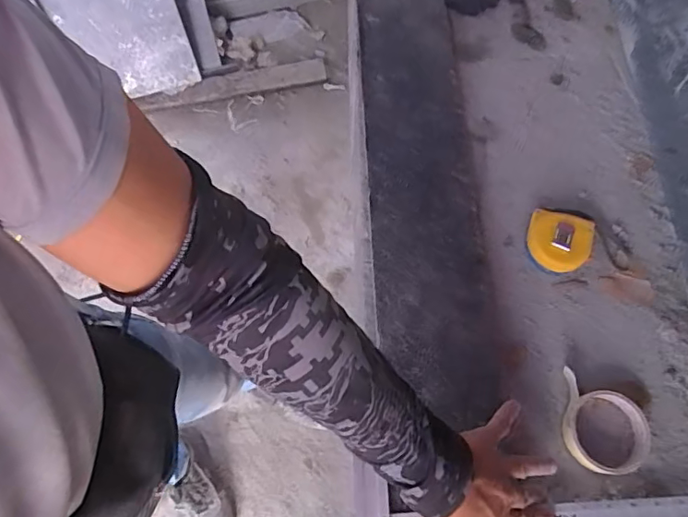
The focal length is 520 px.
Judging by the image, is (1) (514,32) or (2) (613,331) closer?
(2) (613,331)

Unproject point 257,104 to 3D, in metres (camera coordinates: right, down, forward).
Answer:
(-0.287, -0.512, 1.751)

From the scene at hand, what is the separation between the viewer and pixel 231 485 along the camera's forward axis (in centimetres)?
130.5

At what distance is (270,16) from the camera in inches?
71.67

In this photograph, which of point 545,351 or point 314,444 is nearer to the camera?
point 545,351

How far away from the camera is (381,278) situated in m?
0.621

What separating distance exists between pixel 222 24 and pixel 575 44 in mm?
1329

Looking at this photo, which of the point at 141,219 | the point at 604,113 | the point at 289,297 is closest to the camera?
the point at 141,219

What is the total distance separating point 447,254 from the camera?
2.070 feet

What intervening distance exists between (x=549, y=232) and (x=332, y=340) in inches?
15.55

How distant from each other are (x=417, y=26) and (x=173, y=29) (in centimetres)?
104.4

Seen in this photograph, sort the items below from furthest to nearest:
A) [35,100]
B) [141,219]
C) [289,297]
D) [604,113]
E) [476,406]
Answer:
[604,113] > [476,406] > [289,297] > [141,219] > [35,100]

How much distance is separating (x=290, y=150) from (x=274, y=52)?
1.517 ft

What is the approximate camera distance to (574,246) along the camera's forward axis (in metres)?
0.615

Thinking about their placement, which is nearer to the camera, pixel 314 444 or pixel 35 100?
pixel 35 100

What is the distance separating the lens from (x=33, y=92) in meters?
0.202

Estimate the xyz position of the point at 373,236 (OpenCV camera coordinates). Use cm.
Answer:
(3.6, -2.7, 65.3)

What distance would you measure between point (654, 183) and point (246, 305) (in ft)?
2.069

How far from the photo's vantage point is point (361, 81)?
0.778 metres

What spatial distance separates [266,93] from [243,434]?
107.9 cm

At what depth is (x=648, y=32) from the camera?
0.747 metres

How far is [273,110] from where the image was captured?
5.788ft

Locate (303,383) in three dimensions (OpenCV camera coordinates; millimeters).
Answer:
(-25, 79, 333)
